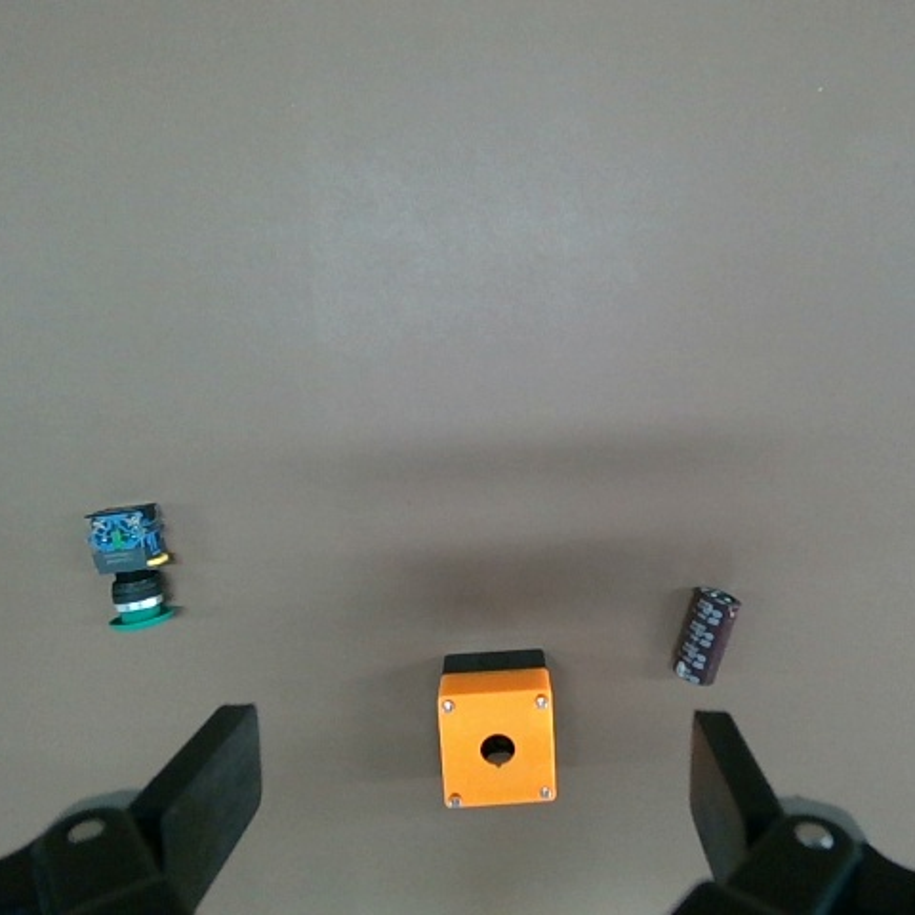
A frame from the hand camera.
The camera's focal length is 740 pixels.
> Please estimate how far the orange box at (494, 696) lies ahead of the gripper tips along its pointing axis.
28.7 centimeters.
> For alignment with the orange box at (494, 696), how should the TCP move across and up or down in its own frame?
Left by 0.9 centimeters / down by 12.3 centimeters.
